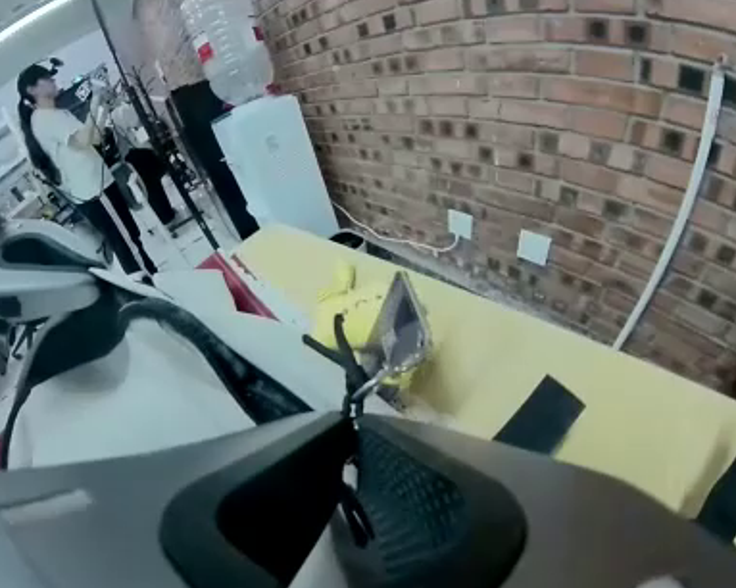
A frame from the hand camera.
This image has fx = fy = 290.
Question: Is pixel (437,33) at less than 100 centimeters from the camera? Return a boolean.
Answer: True

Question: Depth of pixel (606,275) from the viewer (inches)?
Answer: 24.7 inches.

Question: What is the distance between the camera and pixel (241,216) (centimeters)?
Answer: 161.3 centimeters.

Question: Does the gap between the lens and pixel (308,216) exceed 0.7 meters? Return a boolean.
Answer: True

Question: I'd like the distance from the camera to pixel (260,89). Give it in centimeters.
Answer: 87.8 centimeters.

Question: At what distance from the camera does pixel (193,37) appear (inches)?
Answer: 26.9 inches.

